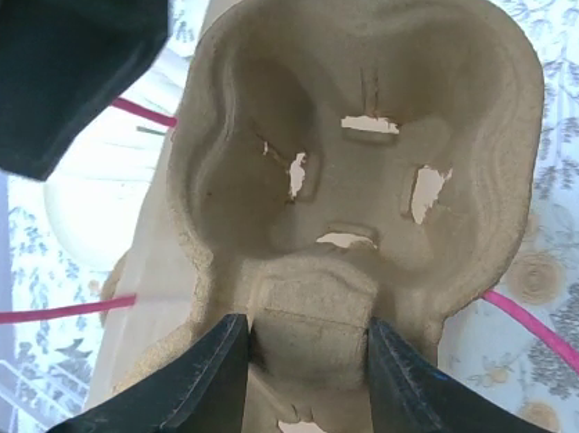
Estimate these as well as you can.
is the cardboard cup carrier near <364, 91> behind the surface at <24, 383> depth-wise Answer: No.
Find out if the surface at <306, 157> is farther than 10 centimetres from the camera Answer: Yes.
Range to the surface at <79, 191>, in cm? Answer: 61.6 centimetres.
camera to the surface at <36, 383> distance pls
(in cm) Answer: 63.5 centimetres.
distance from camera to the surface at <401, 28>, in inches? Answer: 6.3 inches.
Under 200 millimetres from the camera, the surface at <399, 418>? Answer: Yes.
